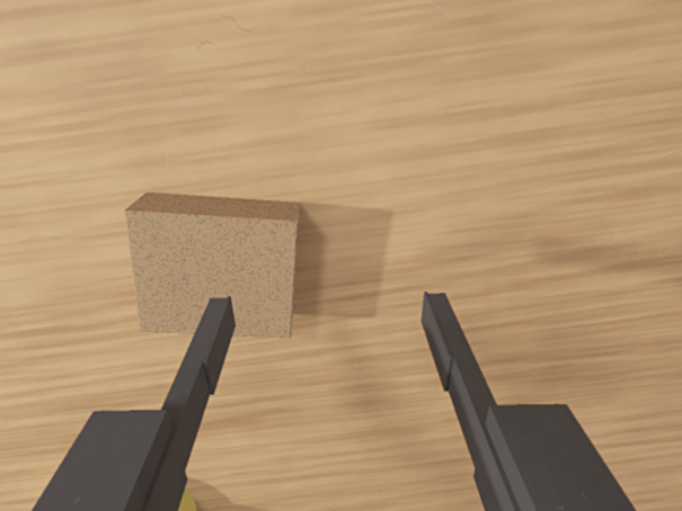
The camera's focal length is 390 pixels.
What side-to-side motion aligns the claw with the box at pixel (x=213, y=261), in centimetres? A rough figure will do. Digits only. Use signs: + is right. -5
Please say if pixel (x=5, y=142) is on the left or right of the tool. left
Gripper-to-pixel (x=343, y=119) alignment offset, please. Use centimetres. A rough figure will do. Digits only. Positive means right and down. (+1, -4)
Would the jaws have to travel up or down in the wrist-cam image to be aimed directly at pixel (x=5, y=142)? up
